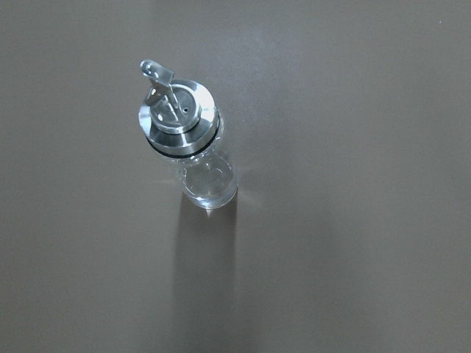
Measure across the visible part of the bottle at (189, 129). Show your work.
Real span ≈ 4.9 cm
Edges: (153, 147), (219, 115)
Apparent span = √((219 - 153)² + (147 - 115)²) = 73 px
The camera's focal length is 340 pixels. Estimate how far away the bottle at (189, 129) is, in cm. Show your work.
Depth = focal length · real span / apparent span = 340 · 4.9 / 73 = 22.8 cm
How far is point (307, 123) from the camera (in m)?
0.40
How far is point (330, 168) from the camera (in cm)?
38.1
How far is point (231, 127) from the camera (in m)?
0.40
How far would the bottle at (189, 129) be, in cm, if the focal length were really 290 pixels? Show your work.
Depth = focal length · real span / apparent span = 290 · 4.9 / 73 = 19.5 cm
